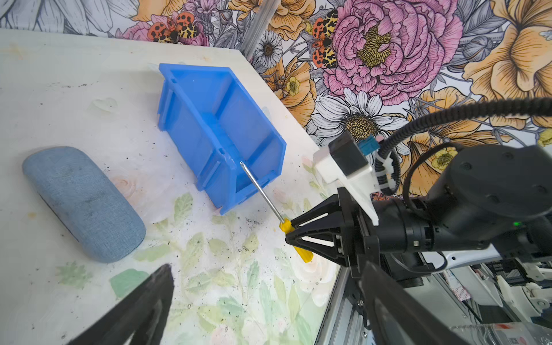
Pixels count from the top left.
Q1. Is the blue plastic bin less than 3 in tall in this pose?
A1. No

